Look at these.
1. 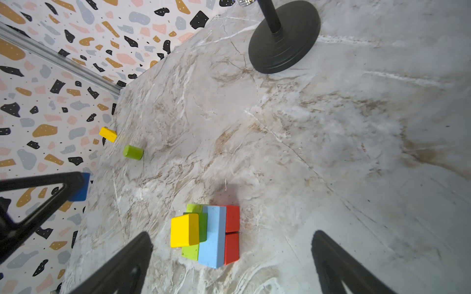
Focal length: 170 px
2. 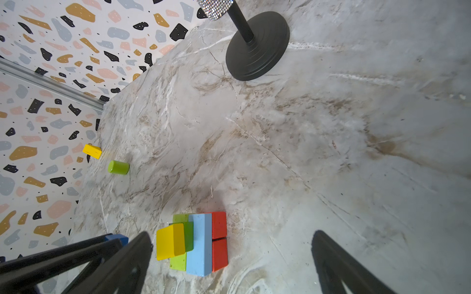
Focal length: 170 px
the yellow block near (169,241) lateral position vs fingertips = 6.5 centimetres to the left.
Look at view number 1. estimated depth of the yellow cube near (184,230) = 17.6 centimetres.
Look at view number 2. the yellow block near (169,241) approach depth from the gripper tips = 5.3 centimetres.
